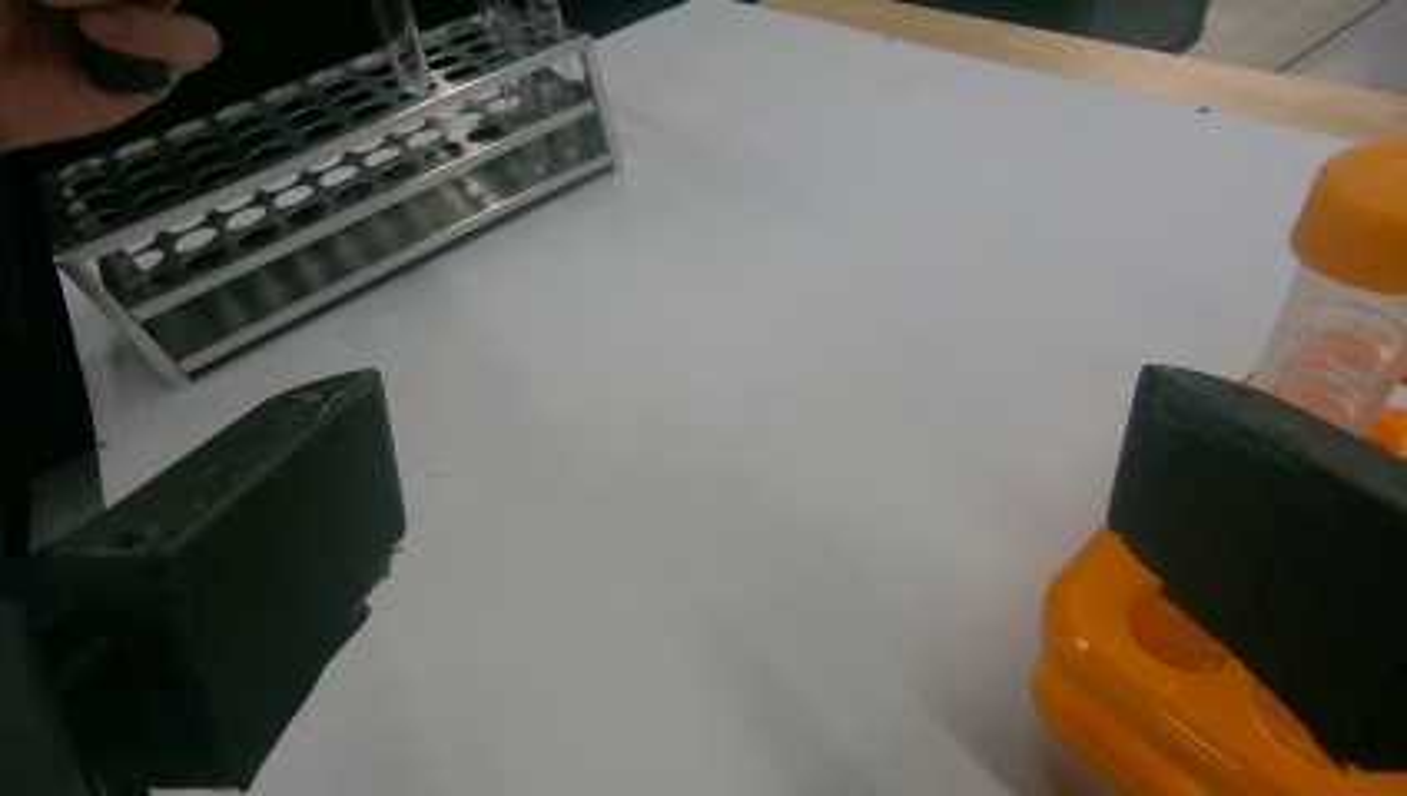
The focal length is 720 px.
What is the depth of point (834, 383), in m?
0.260
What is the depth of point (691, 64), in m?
0.492
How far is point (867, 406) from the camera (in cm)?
25.0
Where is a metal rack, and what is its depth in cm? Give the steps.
Location: (323, 154)
Edges: (84, 291), (602, 96)
Apparent span = √((602 - 84)² + (291 - 96)²) = 553 px
Real span ≈ 24.1 cm
Depth = focal length × real span / apparent span = 720 × 24.1 / 553 = 31.4 cm
